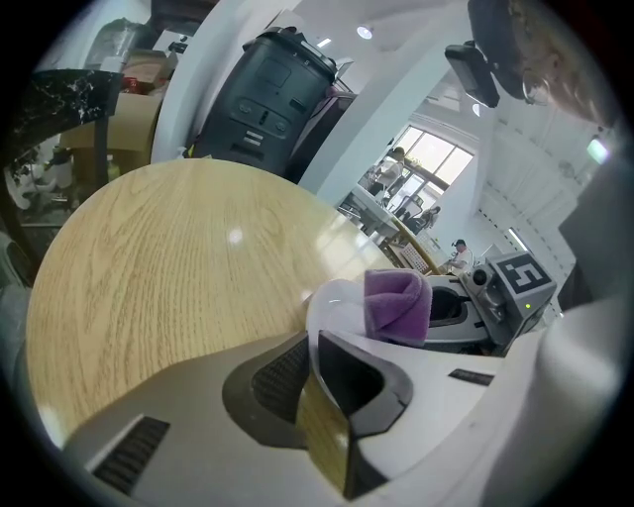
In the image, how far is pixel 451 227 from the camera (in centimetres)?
333.7

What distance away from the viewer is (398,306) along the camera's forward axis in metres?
0.104

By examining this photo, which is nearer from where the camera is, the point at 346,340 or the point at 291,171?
the point at 346,340

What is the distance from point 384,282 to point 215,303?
133 millimetres

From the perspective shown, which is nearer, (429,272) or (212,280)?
(212,280)

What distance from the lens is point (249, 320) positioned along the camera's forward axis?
9.3cm

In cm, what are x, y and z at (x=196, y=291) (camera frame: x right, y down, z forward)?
(-8.1, 2.6, 8.3)

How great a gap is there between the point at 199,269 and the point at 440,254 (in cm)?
105.7

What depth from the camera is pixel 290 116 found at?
0.657 m

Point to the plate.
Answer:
(338, 302)

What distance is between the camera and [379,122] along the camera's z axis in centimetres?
55.7

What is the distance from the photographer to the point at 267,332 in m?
0.096

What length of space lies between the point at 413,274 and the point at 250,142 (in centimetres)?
95.2

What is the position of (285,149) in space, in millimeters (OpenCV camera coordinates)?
(-195, -647, 809)

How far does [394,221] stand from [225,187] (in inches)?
28.30

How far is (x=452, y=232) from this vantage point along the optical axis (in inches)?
130.52

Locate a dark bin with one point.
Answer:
[267,88]

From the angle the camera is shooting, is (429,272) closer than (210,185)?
No

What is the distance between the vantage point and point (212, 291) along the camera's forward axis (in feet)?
0.298
